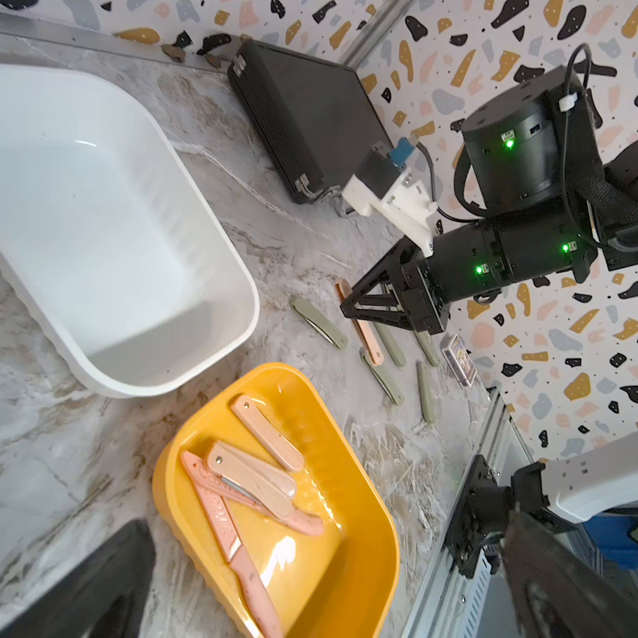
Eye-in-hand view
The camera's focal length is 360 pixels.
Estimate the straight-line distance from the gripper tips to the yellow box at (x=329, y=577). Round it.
32 cm
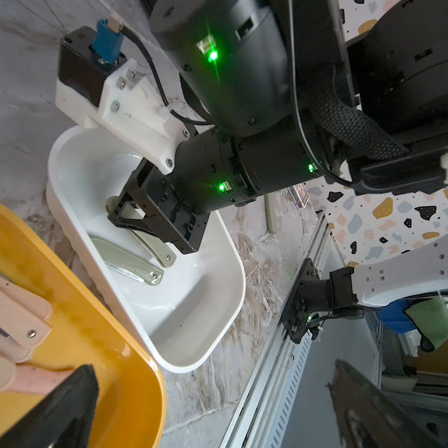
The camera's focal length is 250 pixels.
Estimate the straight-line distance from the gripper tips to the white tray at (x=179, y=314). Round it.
24 cm
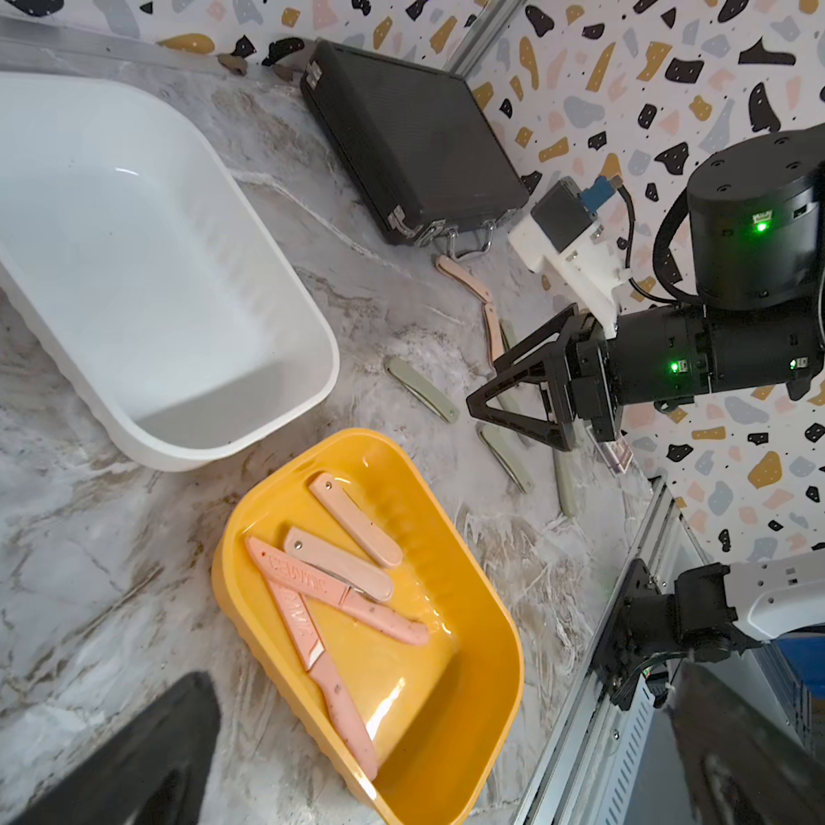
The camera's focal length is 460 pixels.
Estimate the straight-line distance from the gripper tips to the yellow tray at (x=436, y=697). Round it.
32 cm
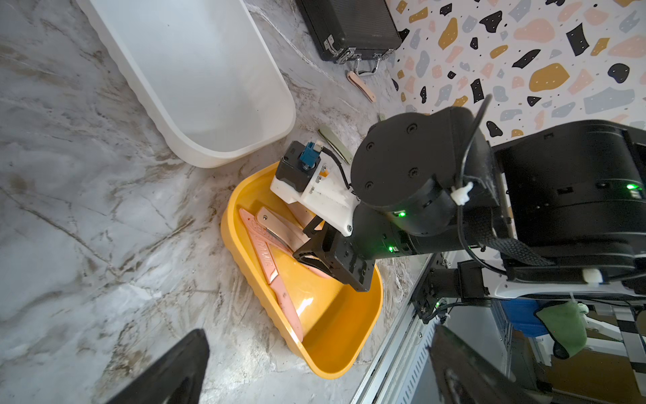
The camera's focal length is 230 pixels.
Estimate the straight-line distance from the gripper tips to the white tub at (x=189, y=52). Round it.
35 cm
